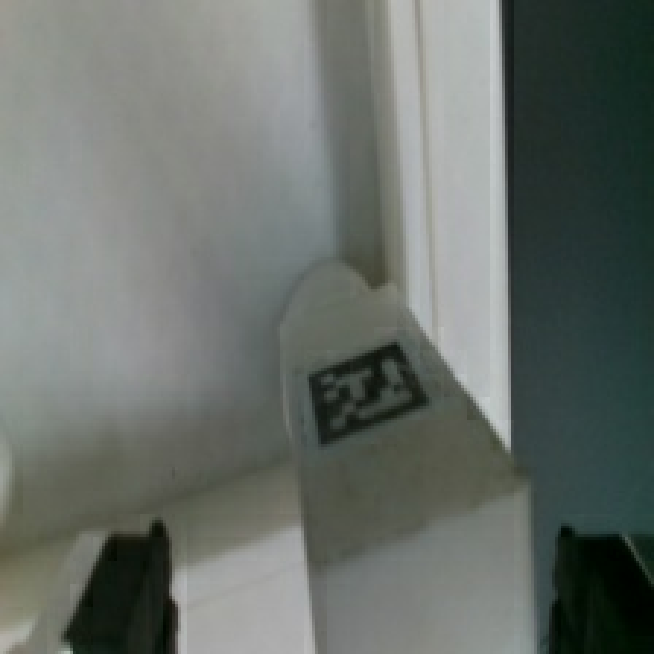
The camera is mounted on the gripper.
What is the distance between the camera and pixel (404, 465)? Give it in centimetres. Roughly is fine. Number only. 7
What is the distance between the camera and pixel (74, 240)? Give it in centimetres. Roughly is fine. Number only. 13
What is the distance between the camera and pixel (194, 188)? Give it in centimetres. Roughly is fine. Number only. 13
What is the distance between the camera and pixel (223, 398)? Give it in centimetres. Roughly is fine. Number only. 15
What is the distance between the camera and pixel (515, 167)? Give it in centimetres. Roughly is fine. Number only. 15
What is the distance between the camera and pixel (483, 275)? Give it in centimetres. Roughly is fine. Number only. 12
